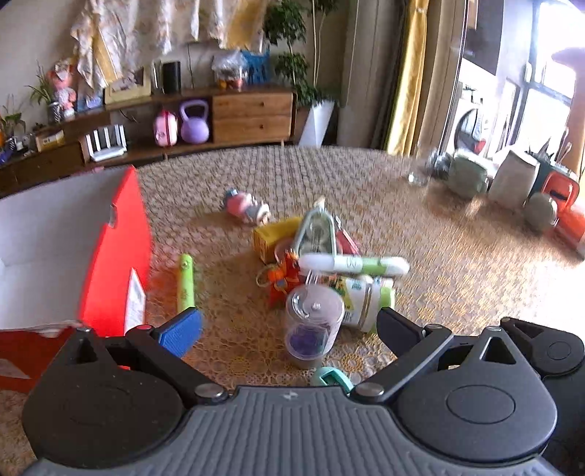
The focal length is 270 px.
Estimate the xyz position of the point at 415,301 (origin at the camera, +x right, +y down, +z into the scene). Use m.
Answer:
(0.140, 0.064, 0.279)

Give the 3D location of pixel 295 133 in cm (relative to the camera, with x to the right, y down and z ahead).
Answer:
(3.5, -73.8, 173.9)

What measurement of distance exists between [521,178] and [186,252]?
0.673m

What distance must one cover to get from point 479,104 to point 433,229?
2.067m

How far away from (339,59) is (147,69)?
1.309 m

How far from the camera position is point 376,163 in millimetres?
589

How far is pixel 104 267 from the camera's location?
15.9 cm

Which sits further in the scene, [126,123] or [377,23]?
[126,123]

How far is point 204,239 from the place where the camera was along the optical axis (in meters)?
0.336

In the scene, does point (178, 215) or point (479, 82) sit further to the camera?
point (479, 82)

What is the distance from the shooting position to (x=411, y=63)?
1303 millimetres

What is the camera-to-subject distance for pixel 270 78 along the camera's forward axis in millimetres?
1664

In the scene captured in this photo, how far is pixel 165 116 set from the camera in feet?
4.485

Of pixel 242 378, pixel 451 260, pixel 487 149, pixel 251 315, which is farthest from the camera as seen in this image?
pixel 487 149

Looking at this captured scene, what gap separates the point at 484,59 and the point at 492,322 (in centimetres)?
233.1

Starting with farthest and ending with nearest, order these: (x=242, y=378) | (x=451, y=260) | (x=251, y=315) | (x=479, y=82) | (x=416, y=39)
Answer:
(x=479, y=82) → (x=416, y=39) → (x=451, y=260) → (x=251, y=315) → (x=242, y=378)

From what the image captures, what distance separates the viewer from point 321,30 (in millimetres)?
1416

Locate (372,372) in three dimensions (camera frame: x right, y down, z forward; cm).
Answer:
(7.1, 11.1, 21.3)

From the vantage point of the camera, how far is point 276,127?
1.618 metres

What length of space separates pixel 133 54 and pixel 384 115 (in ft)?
5.500

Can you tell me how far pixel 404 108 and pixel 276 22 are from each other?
0.970 m

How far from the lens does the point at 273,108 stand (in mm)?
1531
